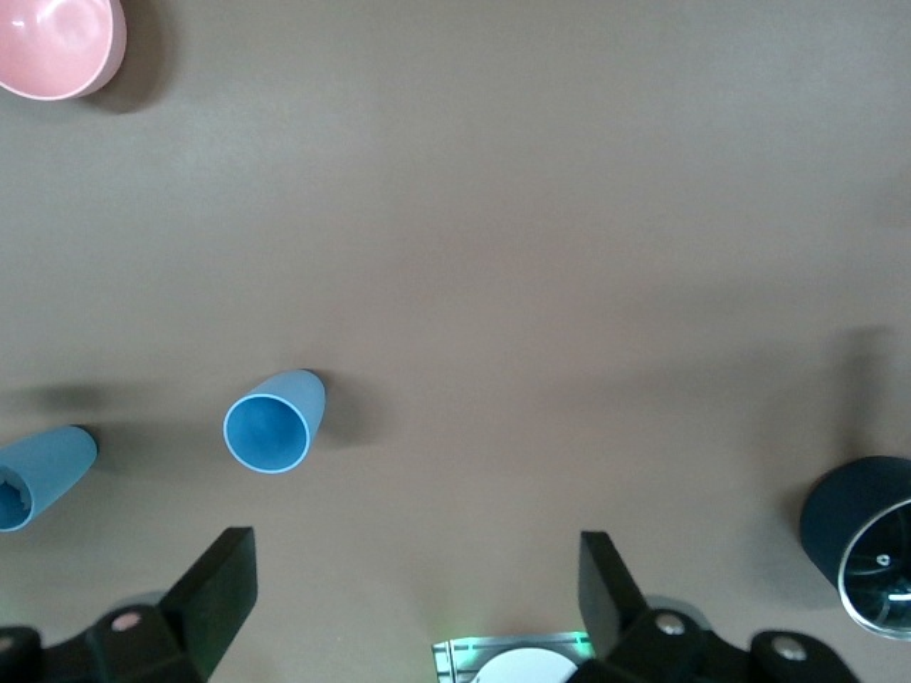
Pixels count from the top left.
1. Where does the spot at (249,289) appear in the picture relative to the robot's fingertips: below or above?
In the picture, the spot at (249,289) is above the robot's fingertips.
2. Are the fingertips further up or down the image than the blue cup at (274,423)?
The fingertips are further down in the image.
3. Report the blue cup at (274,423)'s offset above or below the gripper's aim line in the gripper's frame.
For the arm to point straight at the blue cup at (274,423), its up/down shift in the gripper's own frame is 67 mm down.
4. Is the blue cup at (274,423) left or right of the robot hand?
To reach the blue cup at (274,423), the hand has to go left.
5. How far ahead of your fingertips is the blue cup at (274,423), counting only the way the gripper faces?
The approach depth from the fingertips to the blue cup at (274,423) is about 391 mm.
